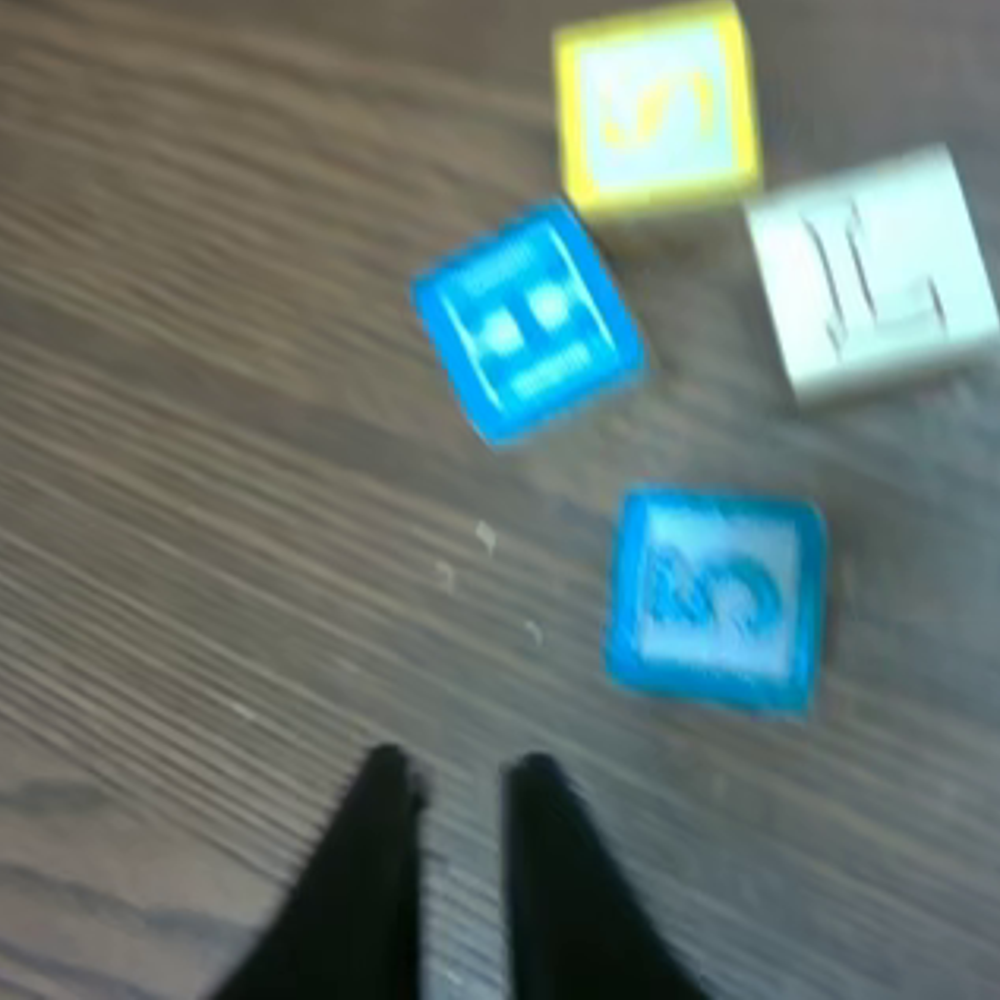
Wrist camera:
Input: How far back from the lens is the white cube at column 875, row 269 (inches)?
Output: 5.9 inches.
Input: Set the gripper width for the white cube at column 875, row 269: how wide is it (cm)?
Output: About 3.1 centimetres.
